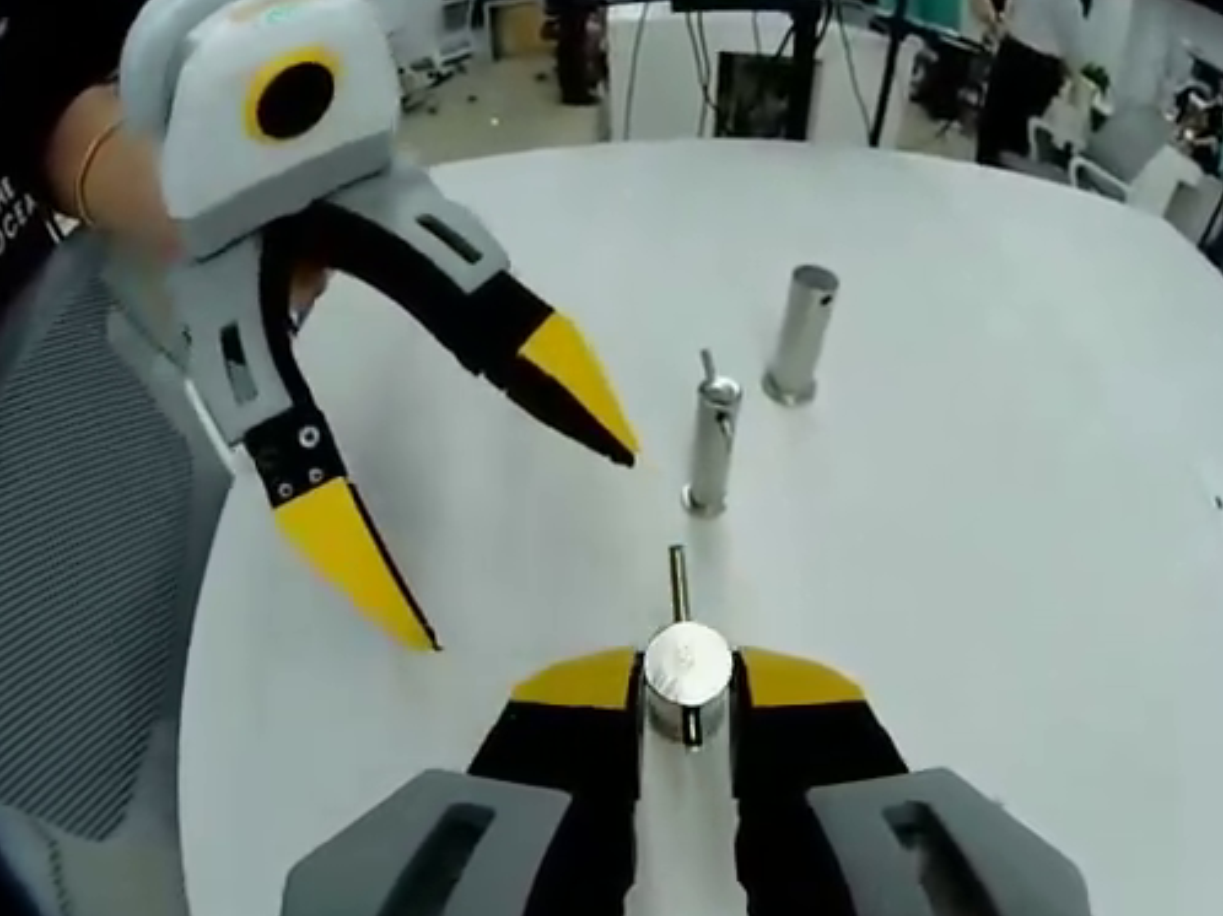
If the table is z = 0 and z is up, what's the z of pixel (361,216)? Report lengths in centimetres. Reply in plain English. It's 11.8 cm up.
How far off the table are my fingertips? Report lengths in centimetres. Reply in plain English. The tips are 4.2 cm up.
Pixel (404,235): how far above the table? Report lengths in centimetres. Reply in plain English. It's 10.9 cm up.
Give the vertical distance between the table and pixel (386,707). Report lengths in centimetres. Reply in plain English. Its height is 0.0 cm.
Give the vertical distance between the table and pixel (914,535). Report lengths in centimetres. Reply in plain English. Its height is 0.0 cm.
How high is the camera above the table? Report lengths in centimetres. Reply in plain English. It's 17.8 cm up.
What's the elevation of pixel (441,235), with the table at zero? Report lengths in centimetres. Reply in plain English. Its height is 10.4 cm.
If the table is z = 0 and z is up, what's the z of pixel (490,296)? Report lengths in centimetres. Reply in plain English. Its height is 9.1 cm.
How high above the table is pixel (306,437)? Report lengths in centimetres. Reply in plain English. It's 9.4 cm up.
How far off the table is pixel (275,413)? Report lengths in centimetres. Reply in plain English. Its height is 10.0 cm.
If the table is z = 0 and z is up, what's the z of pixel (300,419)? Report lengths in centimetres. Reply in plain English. It's 9.6 cm up.
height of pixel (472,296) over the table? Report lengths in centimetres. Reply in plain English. It's 9.3 cm up.
